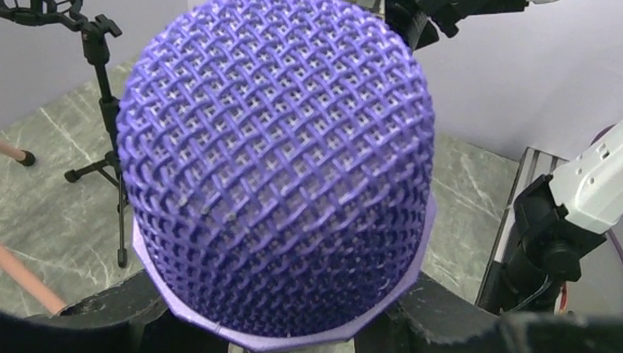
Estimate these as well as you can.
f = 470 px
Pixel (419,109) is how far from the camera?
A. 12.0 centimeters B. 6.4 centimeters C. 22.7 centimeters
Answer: B
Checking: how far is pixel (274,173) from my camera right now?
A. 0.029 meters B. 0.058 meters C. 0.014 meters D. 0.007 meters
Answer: B
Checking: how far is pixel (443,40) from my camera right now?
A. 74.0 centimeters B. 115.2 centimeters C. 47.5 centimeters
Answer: A
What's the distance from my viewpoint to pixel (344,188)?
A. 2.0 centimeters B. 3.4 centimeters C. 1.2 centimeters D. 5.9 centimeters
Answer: D
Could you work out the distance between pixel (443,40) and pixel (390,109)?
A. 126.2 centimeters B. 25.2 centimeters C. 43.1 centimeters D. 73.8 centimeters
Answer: D
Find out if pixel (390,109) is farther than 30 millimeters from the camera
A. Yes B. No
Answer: A
